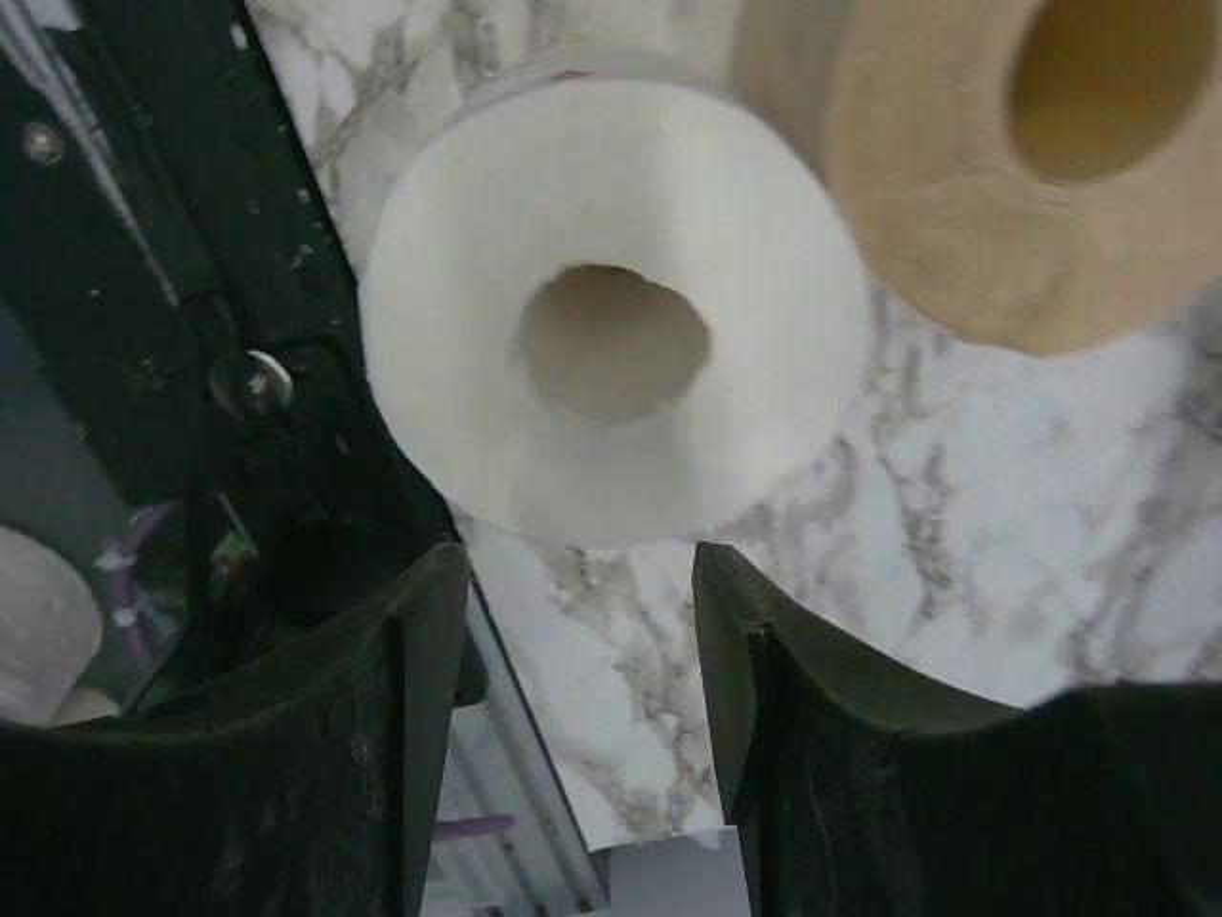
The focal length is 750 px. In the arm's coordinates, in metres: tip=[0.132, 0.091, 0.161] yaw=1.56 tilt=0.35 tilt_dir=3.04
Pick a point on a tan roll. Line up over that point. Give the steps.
Tan roll: at (993, 153)
Spot straight below the gripper: (578, 470)
Offset right in the image ≈ 0.084 m
Offset up in the image ≈ 0.069 m
Image right, in the arm's axes = (cos(yaw), sin(yaw)) = (cos(1.56), sin(1.56)) = (0.011, 1.000)
Image up, in the arm's axes = (-sin(yaw), cos(yaw)) = (-1.000, 0.011)
Move = offset right × image right + offset up × image up = 0.084 × (0.011, 1.000) + 0.069 × (-1.000, 0.011) = (-0.068, 0.085) m
Target = tip + move = (0.132, 0.091) + (-0.068, 0.085) = (0.064, 0.176) m
Length of the move = √((-0.068)² + 0.085²) = 0.109 m
Lined up already (within 0.02 m)? 0.109 ≥ 0.02, so no
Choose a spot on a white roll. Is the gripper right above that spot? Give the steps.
White roll: at (608, 344)
Spot straight below the gripper: (578, 470)
Offset right in the image ≈ 0.008 m
Offset up in the image ≈ 0.028 m
Image right, in the arm's axes = (cos(yaw), sin(yaw)) = (cos(1.56), sin(1.56)) = (0.011, 1.000)
Image up, in the arm's axes = (-sin(yaw), cos(yaw)) = (-1.000, 0.011)
Move = offset right × image right + offset up × image up = 0.008 × (0.011, 1.000) + 0.028 × (-1.000, 0.011) = (-0.028, 0.008) m
Target = tip + move = (0.132, 0.091) + (-0.028, 0.008) = (0.104, 0.099) m
Length of the move = √((-0.028)² + 0.008²) = 0.029 m
Lined up (within 0.02 m)? 0.029 ≥ 0.02, so no
